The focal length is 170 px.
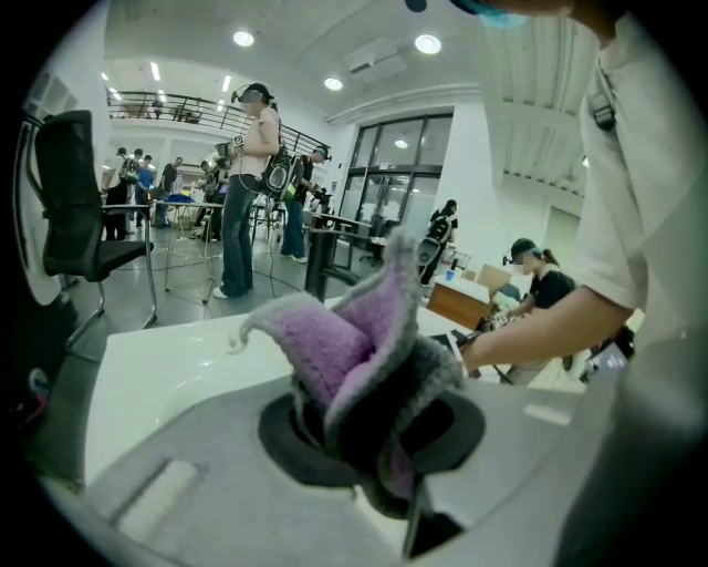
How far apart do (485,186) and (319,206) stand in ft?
15.918

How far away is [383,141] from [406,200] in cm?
245.3

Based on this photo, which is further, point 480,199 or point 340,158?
point 340,158

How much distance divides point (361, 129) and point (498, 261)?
625.0 cm

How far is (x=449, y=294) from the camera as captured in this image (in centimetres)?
112.1

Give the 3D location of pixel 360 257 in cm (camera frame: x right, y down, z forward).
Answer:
(-4.2, -53.8, 390.0)

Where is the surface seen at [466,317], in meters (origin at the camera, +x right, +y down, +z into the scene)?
(0.734, 0.261, 1.054)

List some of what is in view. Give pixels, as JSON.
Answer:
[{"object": "cloth", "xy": [333, 349]}]

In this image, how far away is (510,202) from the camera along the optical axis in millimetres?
2527

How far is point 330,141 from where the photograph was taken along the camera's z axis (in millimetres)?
5351

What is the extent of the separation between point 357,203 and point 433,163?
2643 millimetres

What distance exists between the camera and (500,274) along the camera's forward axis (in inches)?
111.85

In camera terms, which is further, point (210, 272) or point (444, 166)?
point (444, 166)

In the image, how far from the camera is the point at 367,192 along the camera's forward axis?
16.595ft

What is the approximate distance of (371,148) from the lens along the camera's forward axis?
189.52 inches

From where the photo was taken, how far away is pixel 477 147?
2.647 m

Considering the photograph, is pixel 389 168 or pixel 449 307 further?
pixel 389 168

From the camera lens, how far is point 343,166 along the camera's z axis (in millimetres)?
5151
